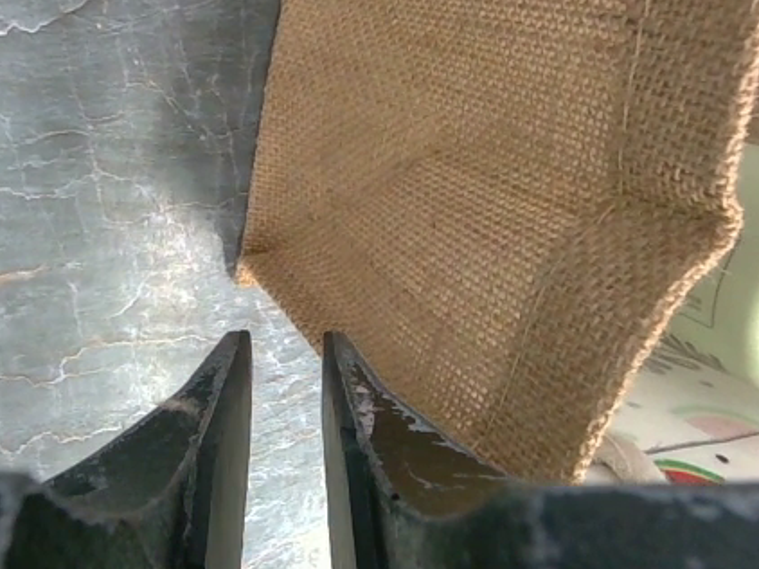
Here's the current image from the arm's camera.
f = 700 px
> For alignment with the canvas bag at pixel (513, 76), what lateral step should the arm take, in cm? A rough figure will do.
right: 5
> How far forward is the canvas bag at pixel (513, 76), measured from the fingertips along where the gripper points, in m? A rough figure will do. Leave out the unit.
0.05
